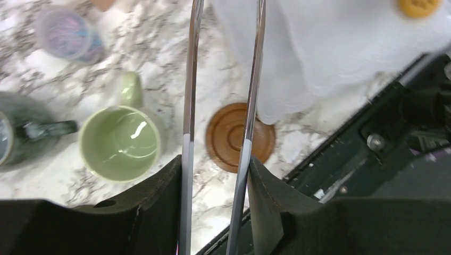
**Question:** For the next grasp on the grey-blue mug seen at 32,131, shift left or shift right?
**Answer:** The answer is left.

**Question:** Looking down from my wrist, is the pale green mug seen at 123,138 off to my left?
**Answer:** Yes.

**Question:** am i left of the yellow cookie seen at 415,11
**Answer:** Yes.

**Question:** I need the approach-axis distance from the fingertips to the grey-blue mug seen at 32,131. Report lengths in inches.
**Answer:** Still 3.2 in.

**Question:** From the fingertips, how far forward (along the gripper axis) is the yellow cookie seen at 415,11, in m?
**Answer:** The yellow cookie seen at 415,11 is 0.151 m ahead.

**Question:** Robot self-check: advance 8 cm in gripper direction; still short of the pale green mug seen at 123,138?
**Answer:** Yes.

